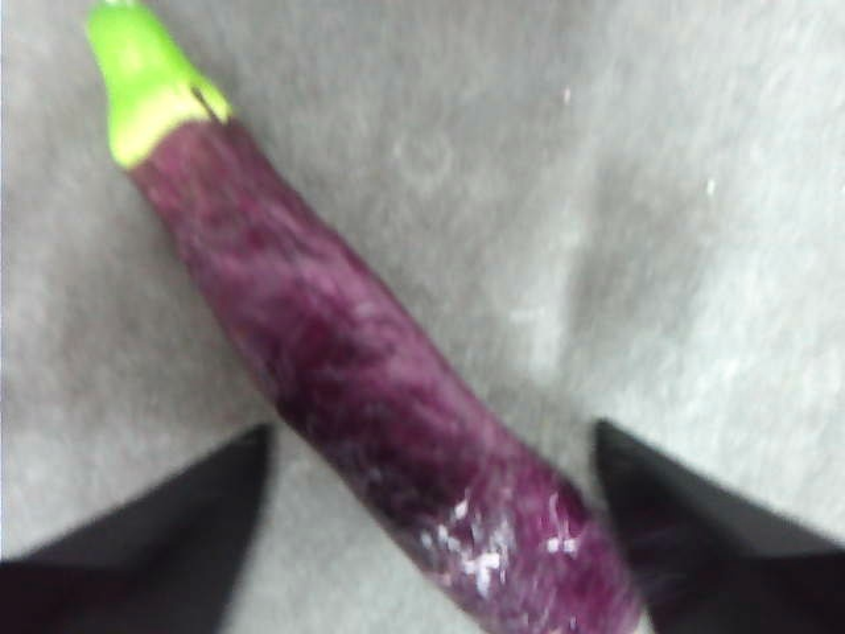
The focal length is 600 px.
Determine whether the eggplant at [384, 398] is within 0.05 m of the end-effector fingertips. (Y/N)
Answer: Y
